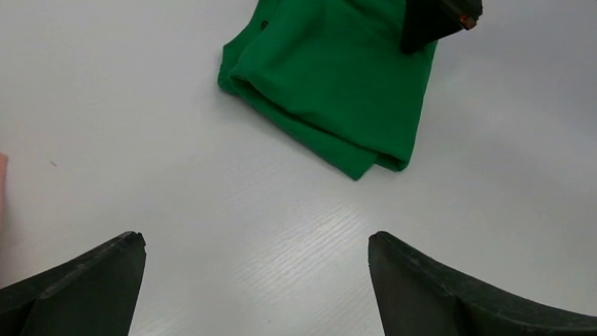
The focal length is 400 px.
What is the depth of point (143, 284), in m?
0.317
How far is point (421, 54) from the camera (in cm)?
46.9
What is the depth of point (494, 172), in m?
0.441
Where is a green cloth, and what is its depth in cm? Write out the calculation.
Pixel: (316, 60)
Endpoints: (256, 10), (420, 112)
Size in the image = sqrt((420 - 256)^2 + (112 - 10)^2) = 193 px
Real size: about 21.9 cm
Depth = focal length * real size / size in the image = 400 * 21.9 / 193 = 45.4 cm
